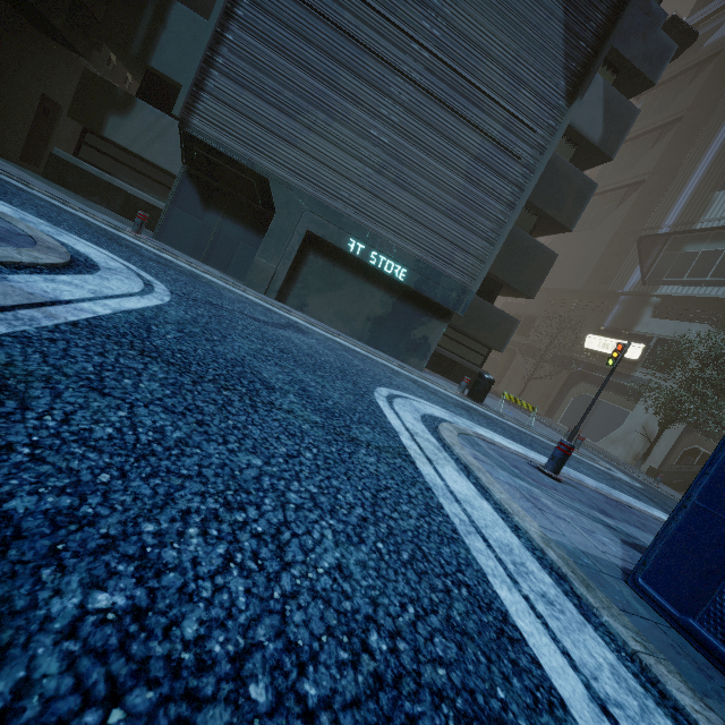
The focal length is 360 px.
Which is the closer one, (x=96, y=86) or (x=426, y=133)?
(x=426, y=133)

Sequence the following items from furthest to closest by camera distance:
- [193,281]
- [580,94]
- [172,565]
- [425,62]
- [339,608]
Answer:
[580,94] → [425,62] → [193,281] → [339,608] → [172,565]

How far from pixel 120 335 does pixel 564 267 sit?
4336cm

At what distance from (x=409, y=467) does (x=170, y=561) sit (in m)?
2.10

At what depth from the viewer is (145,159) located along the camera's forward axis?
1176 centimetres

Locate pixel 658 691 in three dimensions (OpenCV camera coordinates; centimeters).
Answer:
(144, 160, 176)

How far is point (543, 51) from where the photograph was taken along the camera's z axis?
32.9 feet

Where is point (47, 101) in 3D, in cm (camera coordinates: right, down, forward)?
(-1141, -944, 1311)

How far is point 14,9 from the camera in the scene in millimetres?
10578

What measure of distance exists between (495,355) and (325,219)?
1451 inches

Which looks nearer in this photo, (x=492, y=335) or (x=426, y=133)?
(x=426, y=133)

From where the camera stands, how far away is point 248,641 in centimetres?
101

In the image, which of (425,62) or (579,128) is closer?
(425,62)

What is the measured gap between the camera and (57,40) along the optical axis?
11.4 meters

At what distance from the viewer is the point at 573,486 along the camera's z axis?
231 inches

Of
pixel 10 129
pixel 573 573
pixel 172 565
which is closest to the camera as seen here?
pixel 172 565

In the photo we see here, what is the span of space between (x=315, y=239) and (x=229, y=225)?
2525 mm

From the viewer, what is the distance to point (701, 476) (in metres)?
2.72

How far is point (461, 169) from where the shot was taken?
10.4 m

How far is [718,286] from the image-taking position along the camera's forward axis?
2402cm

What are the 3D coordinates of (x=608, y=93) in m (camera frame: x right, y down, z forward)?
(9.20, -10.04, 13.53)

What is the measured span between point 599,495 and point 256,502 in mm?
6783

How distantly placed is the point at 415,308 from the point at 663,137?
40093mm
